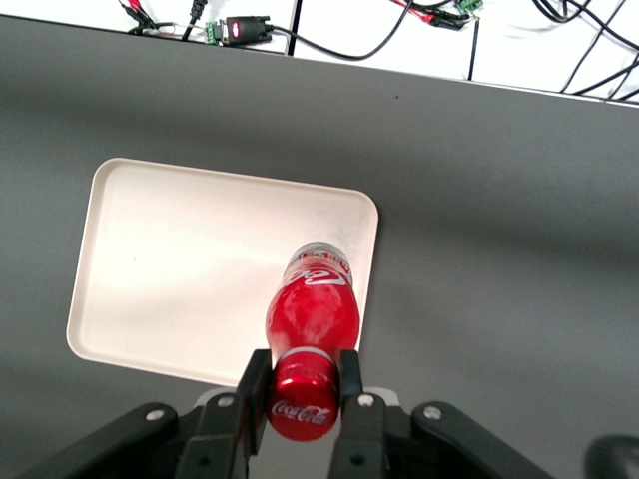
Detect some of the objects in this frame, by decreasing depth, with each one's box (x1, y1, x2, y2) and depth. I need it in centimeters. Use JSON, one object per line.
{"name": "green terminal block", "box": [205, 22, 220, 46], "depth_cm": 53.9}
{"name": "black serial connector", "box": [206, 16, 273, 47], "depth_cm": 53.3}
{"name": "white rectangular tray", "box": [67, 159, 377, 385], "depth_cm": 50.5}

